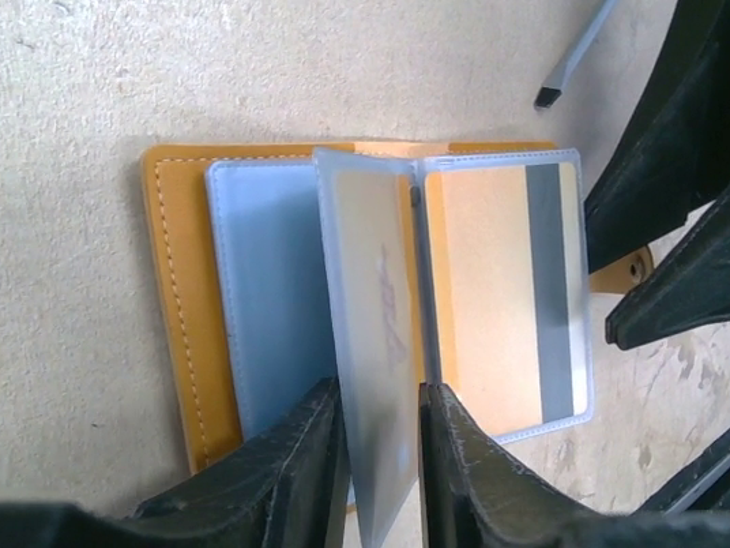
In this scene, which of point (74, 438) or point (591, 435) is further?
point (591, 435)

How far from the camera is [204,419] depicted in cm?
14.0

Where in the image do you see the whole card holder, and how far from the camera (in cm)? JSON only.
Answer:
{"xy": [172, 307], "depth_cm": 13.7}

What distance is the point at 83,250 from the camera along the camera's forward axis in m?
0.130

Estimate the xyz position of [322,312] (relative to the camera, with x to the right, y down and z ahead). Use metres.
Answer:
(-0.011, 0.010, 0.151)

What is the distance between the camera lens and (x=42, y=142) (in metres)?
0.126

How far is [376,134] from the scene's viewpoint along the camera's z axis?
17.8 cm

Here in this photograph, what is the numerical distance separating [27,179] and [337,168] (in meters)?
0.062

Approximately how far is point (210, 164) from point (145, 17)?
36mm

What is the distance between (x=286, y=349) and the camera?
14.6 centimetres

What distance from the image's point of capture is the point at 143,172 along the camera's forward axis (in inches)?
5.26

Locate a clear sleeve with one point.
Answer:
(372,307)

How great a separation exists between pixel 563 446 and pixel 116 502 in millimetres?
177

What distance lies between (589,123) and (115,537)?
0.830ft

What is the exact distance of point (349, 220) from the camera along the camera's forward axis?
131mm

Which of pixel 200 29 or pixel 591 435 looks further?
pixel 591 435

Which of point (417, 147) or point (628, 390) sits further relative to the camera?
point (628, 390)

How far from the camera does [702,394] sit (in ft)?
1.072

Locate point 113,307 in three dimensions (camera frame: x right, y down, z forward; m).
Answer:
(-0.055, 0.007, 0.134)
